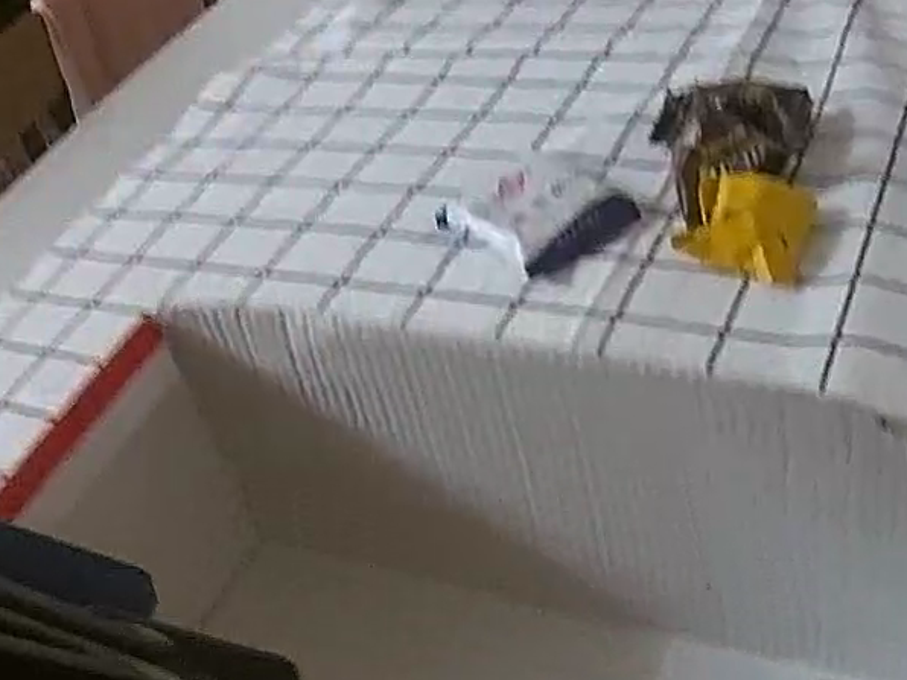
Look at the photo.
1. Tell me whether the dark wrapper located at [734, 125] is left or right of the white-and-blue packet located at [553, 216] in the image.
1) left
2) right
2)
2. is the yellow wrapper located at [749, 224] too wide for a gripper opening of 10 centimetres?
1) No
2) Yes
1)
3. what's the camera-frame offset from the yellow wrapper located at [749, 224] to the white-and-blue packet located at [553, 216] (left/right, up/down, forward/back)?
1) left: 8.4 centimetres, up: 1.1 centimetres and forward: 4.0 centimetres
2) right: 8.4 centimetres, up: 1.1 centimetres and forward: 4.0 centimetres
1)
